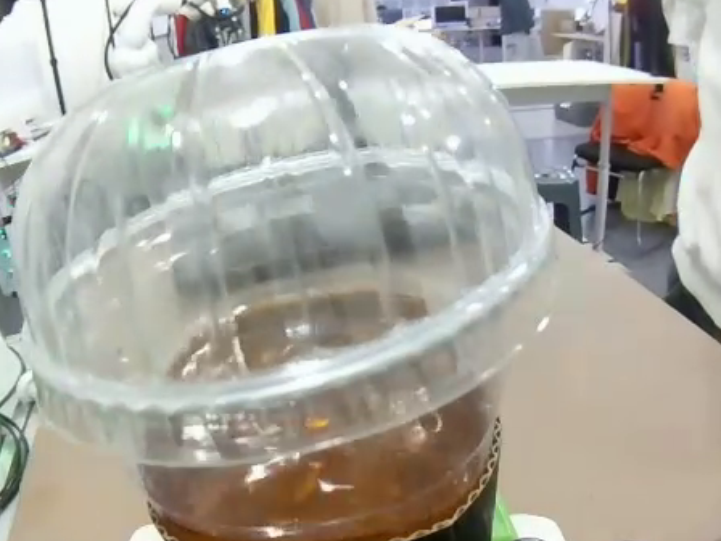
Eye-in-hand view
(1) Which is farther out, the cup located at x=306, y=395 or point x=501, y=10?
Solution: Point x=501, y=10
